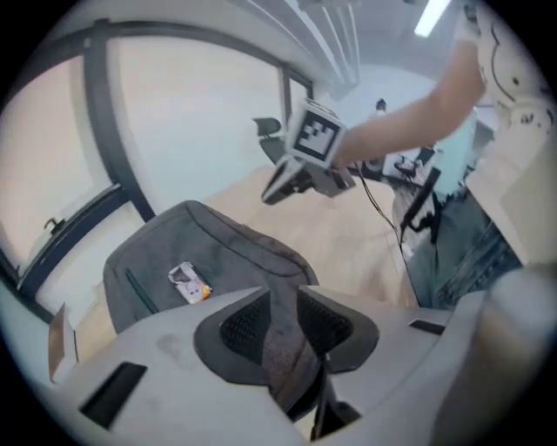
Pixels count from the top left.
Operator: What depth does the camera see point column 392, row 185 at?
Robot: 237.6 centimetres
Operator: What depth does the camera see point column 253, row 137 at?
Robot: 105.6 centimetres
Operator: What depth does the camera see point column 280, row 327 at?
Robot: 14.2 centimetres
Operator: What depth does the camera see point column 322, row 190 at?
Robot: 23.6 centimetres
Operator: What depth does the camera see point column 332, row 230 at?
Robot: 32.8 centimetres
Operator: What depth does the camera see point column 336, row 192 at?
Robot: 23.4 centimetres
